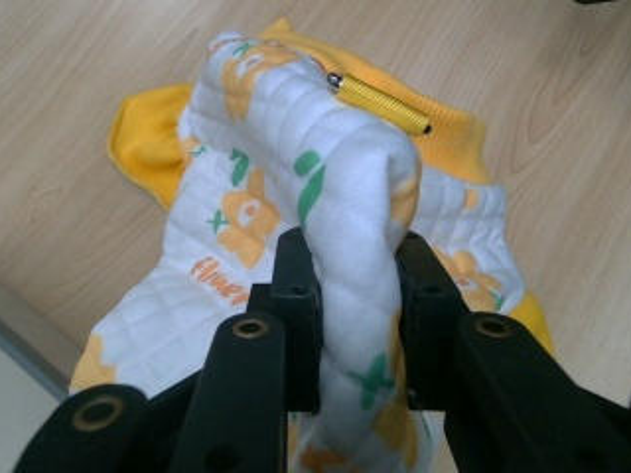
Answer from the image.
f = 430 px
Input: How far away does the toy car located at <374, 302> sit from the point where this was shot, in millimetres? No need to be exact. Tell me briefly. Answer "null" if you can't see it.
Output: null
Input: What's the as-the-crow-flies distance from the surface at <626, 251> to the surface at <450, 241>, in millimetres? No need to be exact. Tell me briefly.
Output: Estimated: 200 millimeters.
Input: Give the pixel coordinates of the garment. Answer "null" if you can't see it.
Output: <320, 198>
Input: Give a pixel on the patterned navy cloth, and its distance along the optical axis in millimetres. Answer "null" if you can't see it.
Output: null
Input: Estimate the real-world distance between the surface at <261, 383> and the surface at <460, 48>. (in millimetres) No need to be exact. Tell me briefly.
Output: Just about 339 millimeters.
